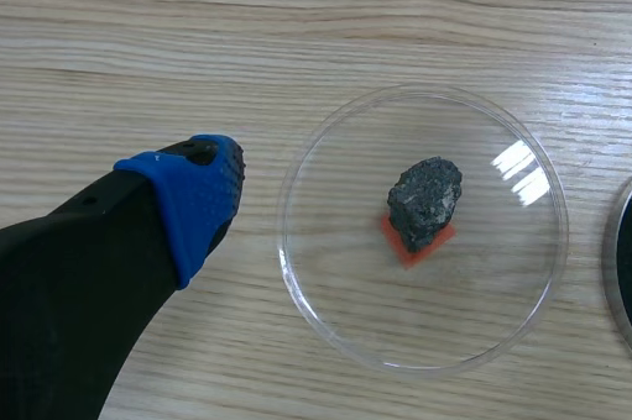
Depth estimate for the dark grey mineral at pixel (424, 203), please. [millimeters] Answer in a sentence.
The distance from the camera to the dark grey mineral at pixel (424, 203) is 145 millimeters.
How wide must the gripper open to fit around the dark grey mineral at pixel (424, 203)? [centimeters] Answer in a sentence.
Measured across, the dark grey mineral at pixel (424, 203) comes to 2.0 centimeters.
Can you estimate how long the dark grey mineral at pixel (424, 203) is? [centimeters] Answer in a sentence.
The estimate for the length of the dark grey mineral at pixel (424, 203) is 2.8 centimeters.
